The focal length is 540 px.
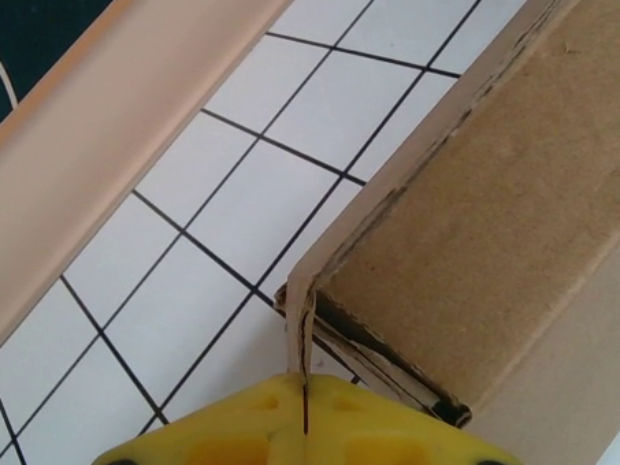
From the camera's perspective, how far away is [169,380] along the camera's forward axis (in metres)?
0.360

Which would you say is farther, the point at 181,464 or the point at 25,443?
the point at 25,443

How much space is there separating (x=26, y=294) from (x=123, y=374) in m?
0.179

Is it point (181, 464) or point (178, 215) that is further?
point (178, 215)

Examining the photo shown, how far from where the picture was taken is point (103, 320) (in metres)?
0.423

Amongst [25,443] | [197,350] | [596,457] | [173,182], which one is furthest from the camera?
[173,182]

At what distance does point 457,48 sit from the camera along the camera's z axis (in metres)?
0.383

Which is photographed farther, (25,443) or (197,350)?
(25,443)

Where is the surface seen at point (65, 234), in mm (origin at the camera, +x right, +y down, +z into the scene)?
(-234, 2, 508)

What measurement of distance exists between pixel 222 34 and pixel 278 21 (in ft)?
0.193

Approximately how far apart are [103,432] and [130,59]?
31.9cm

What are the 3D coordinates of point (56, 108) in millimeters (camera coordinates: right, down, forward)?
(-223, -109, 462)

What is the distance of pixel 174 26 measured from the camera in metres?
0.500

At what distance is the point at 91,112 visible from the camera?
18.97 inches

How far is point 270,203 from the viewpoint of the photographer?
0.397 meters

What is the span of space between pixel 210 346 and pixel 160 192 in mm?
173

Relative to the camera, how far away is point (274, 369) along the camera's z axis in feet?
1.062

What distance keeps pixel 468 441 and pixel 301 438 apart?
2.1 centimetres

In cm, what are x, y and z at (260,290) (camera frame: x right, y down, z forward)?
(-3.3, 3.8, 36.0)

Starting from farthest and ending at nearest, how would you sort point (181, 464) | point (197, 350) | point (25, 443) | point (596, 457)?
point (25, 443)
point (197, 350)
point (596, 457)
point (181, 464)

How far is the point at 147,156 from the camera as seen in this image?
0.511m

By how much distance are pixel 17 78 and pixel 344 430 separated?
46.4 centimetres

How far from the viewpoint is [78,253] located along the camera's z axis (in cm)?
48.7
